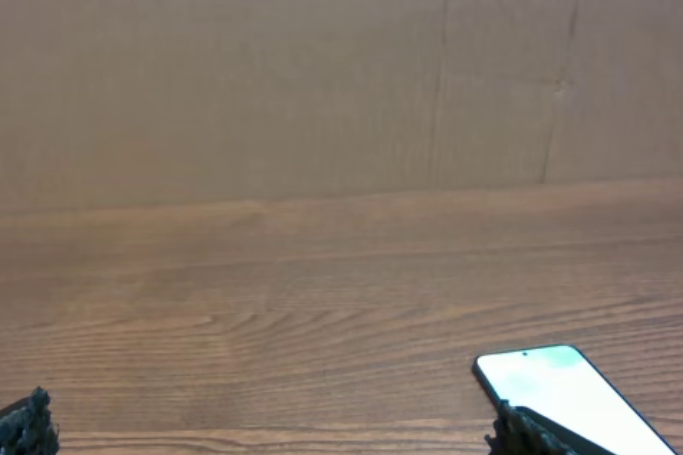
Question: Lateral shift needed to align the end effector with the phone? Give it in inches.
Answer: 7.1 inches to the right

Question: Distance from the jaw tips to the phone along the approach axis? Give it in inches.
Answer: 6.8 inches

